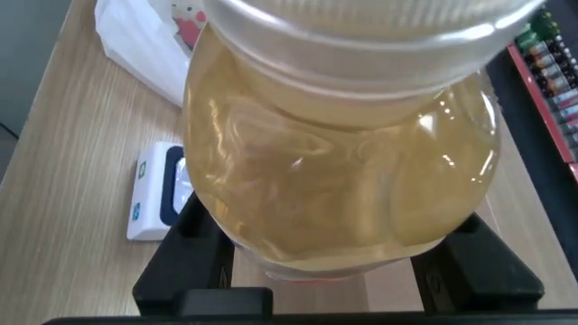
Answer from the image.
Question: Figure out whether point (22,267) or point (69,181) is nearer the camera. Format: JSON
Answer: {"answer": "point (22,267)"}

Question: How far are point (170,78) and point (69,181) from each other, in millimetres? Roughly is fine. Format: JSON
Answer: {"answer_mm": 154}

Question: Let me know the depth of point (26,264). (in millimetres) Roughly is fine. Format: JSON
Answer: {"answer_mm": 229}

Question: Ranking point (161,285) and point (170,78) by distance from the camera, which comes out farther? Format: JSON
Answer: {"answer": "point (170,78)"}

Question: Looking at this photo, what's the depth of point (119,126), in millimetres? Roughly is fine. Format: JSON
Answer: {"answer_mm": 318}

